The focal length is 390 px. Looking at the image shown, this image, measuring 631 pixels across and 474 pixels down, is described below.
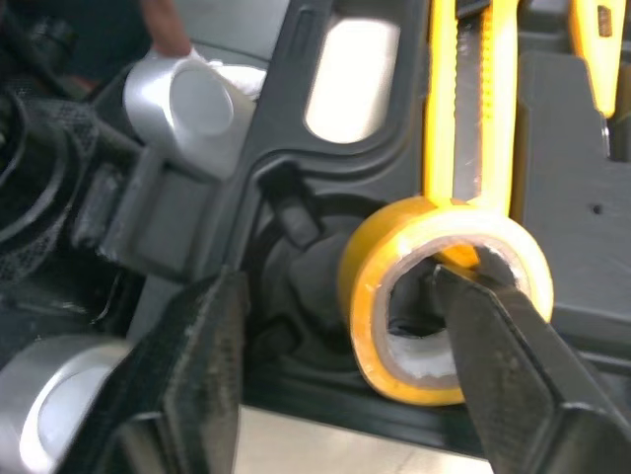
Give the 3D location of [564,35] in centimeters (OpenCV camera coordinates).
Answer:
(9.1, -7.3, 13.9)

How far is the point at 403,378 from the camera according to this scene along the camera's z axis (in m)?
0.087

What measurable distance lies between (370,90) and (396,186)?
0.049m

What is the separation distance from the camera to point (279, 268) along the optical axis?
4.51 inches

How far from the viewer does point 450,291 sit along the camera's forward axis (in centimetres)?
9.6

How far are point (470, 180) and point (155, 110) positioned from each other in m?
0.242

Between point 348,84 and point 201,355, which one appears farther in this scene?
point 348,84

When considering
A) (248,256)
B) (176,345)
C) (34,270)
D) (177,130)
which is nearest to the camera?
(176,345)

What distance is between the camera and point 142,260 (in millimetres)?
90

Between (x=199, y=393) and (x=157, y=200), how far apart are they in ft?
0.170

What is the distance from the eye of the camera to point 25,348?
222 mm

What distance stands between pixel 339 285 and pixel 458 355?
0.108ft

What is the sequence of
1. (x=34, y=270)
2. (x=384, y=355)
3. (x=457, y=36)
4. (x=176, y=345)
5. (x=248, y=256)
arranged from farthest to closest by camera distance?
(x=34, y=270), (x=457, y=36), (x=248, y=256), (x=384, y=355), (x=176, y=345)

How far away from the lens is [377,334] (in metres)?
0.084

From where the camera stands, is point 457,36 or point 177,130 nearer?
point 457,36

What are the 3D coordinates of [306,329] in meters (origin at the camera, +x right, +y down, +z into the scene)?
(-0.003, 0.026, 0.107)

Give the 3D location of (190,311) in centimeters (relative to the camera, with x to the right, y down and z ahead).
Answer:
(-2.4, 1.4, 7.4)

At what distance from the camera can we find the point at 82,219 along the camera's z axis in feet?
0.688

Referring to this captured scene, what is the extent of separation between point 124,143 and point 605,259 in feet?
0.836

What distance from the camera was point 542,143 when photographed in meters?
0.116

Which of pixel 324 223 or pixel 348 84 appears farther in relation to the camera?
pixel 348 84

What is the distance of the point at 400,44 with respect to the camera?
13.2 cm
